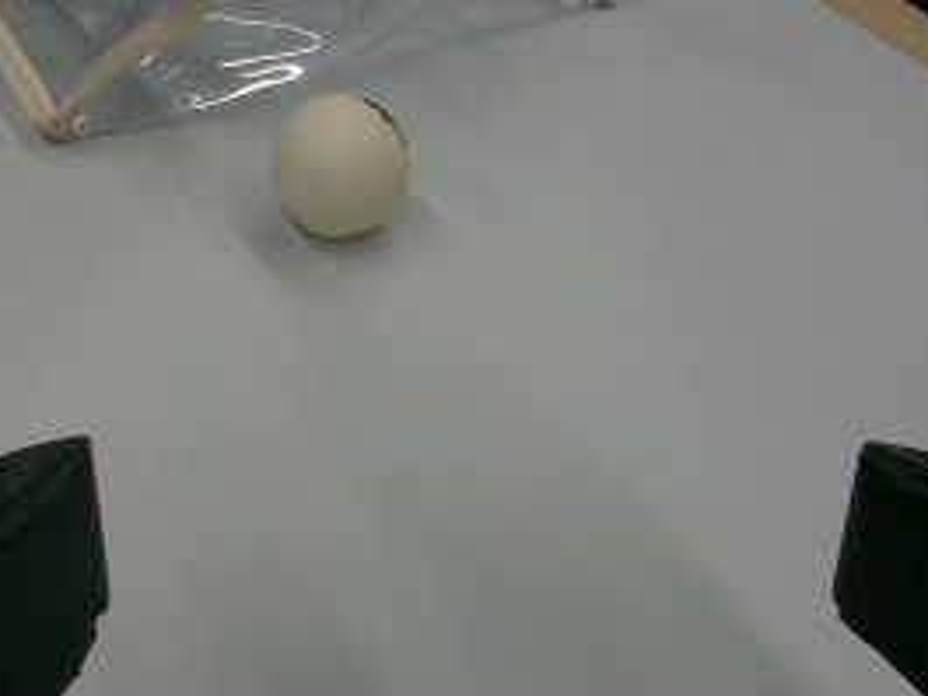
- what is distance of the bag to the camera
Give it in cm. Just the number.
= 23.0
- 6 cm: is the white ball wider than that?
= nope
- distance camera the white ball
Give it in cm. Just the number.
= 20.3
